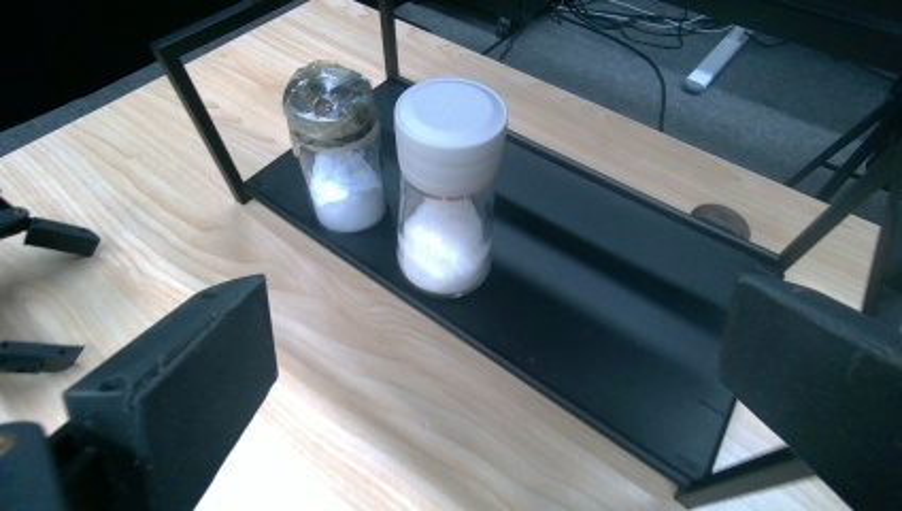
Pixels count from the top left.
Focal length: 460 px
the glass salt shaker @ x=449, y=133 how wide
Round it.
2 inches
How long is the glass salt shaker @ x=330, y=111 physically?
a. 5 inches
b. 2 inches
a
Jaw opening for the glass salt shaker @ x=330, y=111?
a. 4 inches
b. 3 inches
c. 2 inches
c
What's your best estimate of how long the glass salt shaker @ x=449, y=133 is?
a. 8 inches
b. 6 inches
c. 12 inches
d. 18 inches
b
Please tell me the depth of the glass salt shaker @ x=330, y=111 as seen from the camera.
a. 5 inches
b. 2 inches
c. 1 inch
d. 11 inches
d
